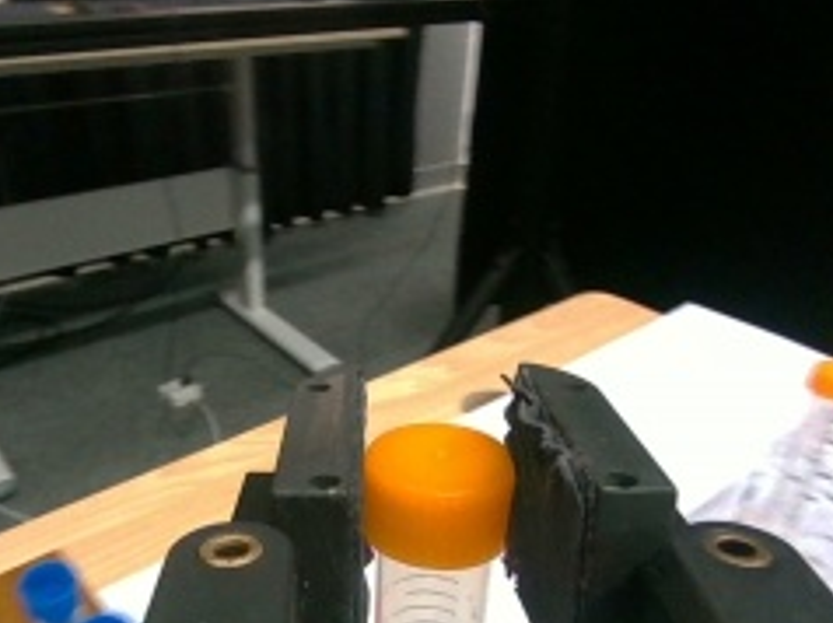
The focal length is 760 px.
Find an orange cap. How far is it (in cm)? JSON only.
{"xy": [432, 498], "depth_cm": 8.6}
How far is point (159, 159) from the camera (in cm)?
207.7
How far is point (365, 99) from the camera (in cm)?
248.0
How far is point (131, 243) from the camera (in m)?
1.75
